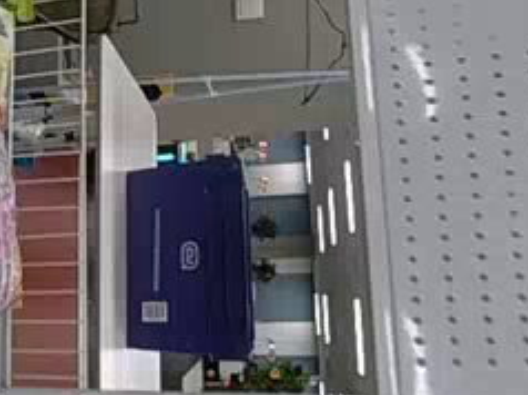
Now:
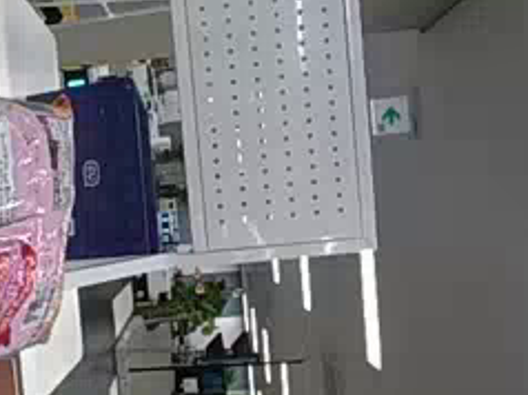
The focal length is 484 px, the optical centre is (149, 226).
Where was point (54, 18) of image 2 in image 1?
[152, 95]
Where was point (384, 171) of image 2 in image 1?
hidden
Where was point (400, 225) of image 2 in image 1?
hidden
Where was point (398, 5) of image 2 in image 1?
hidden
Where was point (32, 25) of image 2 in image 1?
[136, 101]
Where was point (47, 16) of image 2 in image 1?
[146, 93]
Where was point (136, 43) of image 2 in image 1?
[231, 120]
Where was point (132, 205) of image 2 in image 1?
[232, 293]
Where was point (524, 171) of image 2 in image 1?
out of view
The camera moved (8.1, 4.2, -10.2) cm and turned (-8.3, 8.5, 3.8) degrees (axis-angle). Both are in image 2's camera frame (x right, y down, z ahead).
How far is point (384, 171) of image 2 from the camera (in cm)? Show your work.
Match in image 1: hidden, so can't triangulate
Depth by eye ≈ 315.4 cm
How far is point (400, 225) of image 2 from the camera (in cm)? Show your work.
Match in image 1: hidden, so can't triangulate
Depth by eye ≈ 320.3 cm
